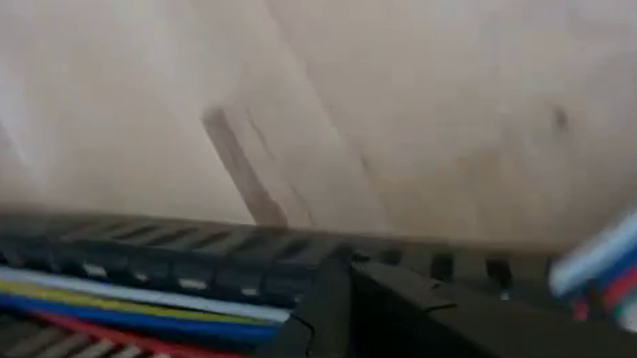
### Is the spot at (551, 181) or the spot at (102, 114) the nearer one?
The spot at (551, 181).

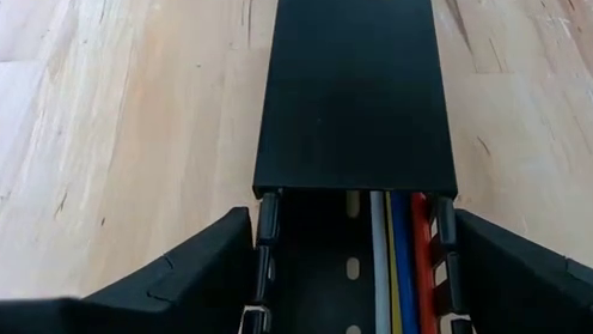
### Is the spot at (525, 36) or the spot at (309, 110) the nearer one?
The spot at (309, 110).

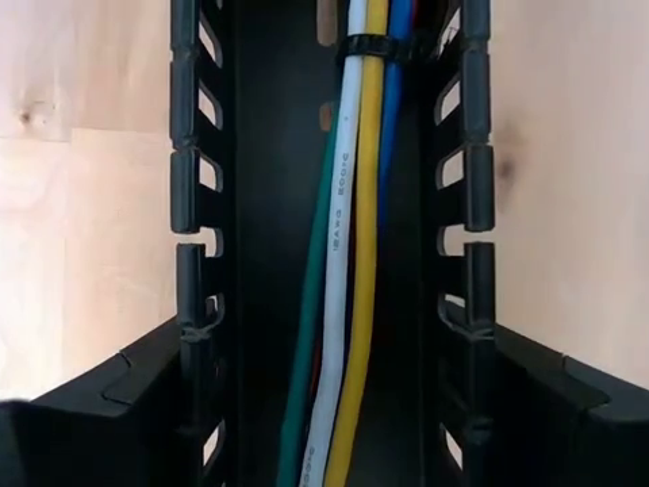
### Is the spot at (613, 215) or the spot at (502, 357) the nearer one?
The spot at (502, 357).

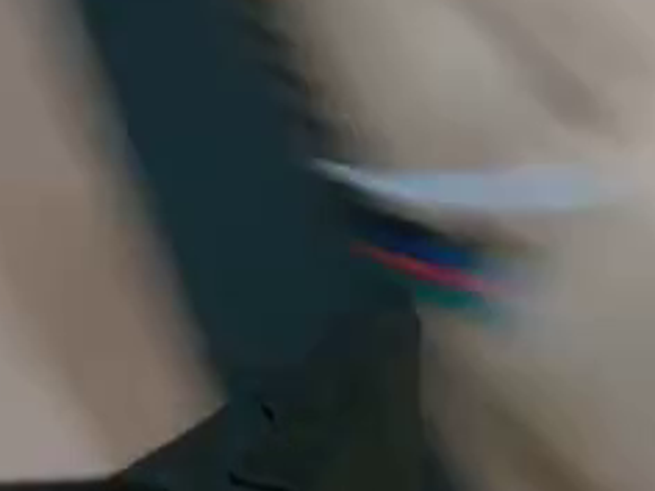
### Is the spot at (220, 237) or the spot at (534, 339) the nearer one?
The spot at (534, 339).

